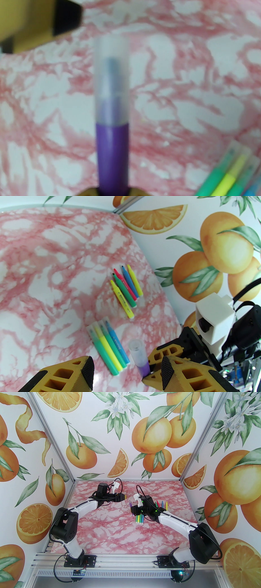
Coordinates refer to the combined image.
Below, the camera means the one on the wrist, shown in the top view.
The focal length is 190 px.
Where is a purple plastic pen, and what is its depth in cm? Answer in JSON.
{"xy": [112, 151], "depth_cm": 7.4}
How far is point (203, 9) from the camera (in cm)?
24.0
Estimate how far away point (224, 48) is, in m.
0.21
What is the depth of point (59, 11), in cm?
10.6
